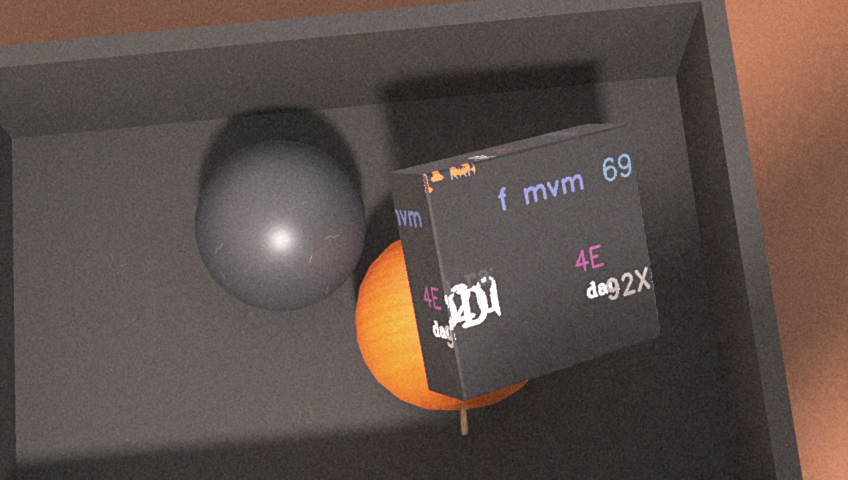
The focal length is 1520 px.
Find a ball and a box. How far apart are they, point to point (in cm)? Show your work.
Ball: at (280, 225), depth ~ 56.1 cm
Box: at (525, 258), depth ~ 51.5 cm
Gap across the image ~ 8.8 cm
Depth gap = 56.1 - 51.5 = 4.6 cm
Distance = sqrt(gap across the image**2 + depth gap**2) = sqrt(8.8**2 + 4.6**2) = 9.9 cm
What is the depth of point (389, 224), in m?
0.63
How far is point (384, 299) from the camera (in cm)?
55.2
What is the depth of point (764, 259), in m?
0.55
